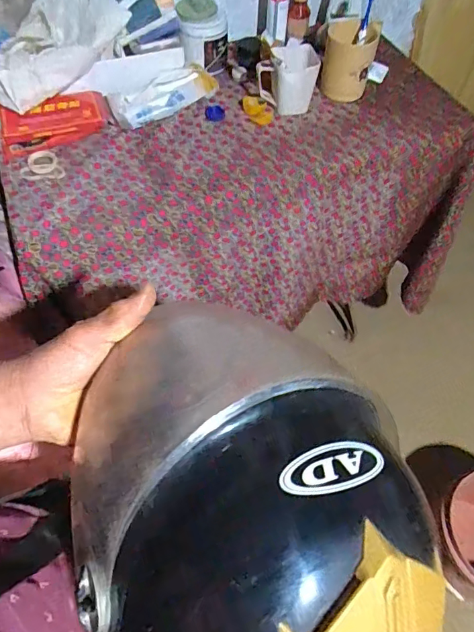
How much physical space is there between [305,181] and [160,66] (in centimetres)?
34.2

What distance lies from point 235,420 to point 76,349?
15.8 centimetres

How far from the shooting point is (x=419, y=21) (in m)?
1.176

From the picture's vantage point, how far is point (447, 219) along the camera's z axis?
96.9 centimetres

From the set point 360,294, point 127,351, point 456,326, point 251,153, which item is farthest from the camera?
point 456,326

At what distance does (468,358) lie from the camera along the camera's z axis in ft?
5.186

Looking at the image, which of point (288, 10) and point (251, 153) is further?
point (288, 10)

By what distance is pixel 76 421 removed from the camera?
354 millimetres

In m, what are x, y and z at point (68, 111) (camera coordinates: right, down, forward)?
(-0.282, -0.343, 0.779)

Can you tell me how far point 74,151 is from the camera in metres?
0.768

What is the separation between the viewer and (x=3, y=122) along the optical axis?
0.774m

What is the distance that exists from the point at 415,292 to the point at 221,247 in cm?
55.1

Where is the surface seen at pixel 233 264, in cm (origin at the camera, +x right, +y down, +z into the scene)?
(-0.5, -9.2, 82.6)

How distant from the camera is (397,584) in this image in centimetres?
21.6

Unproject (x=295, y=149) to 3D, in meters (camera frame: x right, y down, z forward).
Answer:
(0.098, -0.281, 0.783)

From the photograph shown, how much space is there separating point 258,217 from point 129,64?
1.189 feet

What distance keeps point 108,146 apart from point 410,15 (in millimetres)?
773

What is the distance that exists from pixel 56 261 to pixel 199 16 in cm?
51.7

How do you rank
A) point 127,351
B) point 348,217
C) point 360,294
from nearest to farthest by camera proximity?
point 127,351
point 348,217
point 360,294

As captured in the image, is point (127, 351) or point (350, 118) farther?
point (350, 118)

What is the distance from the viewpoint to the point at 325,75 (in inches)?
32.42

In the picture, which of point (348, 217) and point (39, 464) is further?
point (348, 217)

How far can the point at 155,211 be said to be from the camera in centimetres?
70.1
